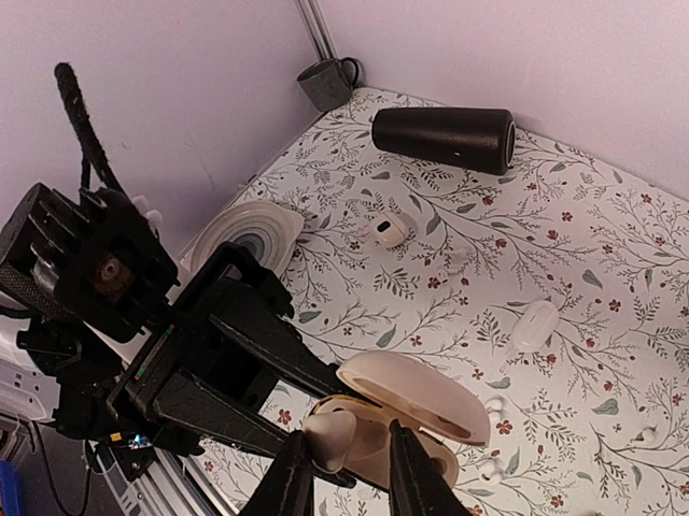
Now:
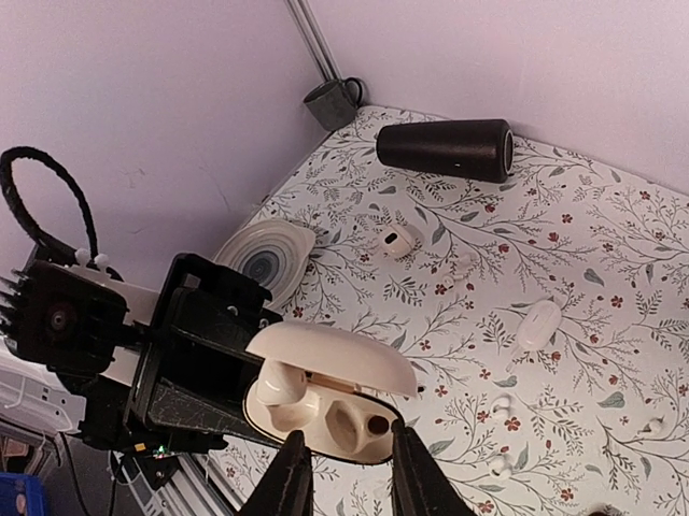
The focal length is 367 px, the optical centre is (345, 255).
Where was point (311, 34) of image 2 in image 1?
[309, 11]
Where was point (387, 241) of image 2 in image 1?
[379, 229]
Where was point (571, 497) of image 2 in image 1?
[561, 504]
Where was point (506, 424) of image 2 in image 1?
[498, 427]
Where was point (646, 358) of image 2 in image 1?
[641, 365]
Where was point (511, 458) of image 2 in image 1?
[502, 462]
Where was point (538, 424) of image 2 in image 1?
[531, 428]
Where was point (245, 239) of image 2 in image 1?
[230, 220]
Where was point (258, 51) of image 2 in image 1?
[253, 24]
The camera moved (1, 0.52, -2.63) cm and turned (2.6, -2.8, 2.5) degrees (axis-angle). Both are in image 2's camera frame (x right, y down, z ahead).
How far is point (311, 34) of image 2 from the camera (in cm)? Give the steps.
Same point in image 1: (309, 11)
Lens distortion: too large to triangulate
Estimated depth: about 66.8 cm
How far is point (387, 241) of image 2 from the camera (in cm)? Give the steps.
Same point in image 1: (379, 229)
Lens distortion: small
Corrected for the turn = (379, 229) rotated by (-2.6, 2.8, -2.5) degrees = (396, 244)
Parallax in x = 396 - 387 = 9 px, too small to triangulate
Estimated depth: about 52.1 cm
